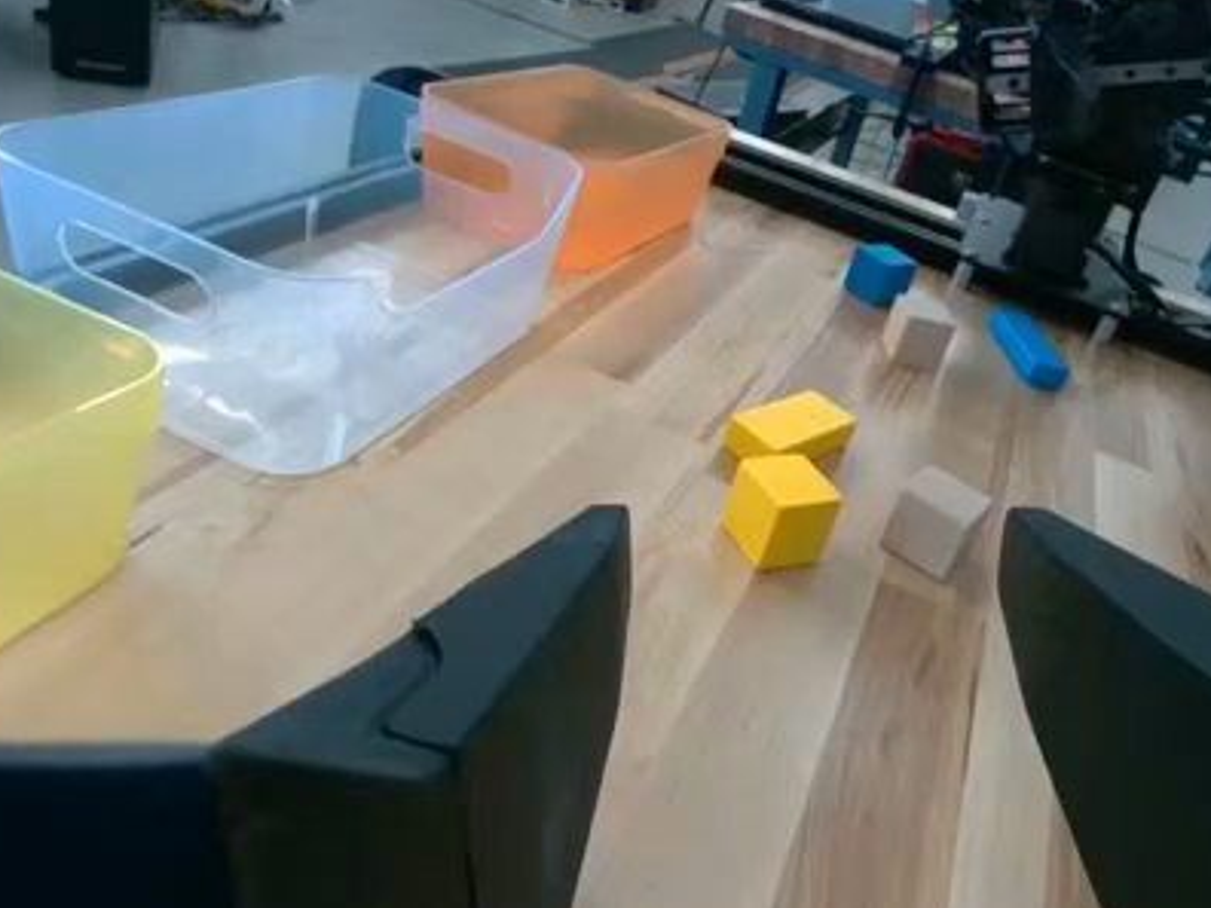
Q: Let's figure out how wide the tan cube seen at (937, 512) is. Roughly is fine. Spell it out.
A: twenty-nine millimetres
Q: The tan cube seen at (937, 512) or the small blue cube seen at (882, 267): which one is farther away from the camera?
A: the small blue cube
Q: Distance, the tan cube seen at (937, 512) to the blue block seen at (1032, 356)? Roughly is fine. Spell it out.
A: two hundred forty-five millimetres
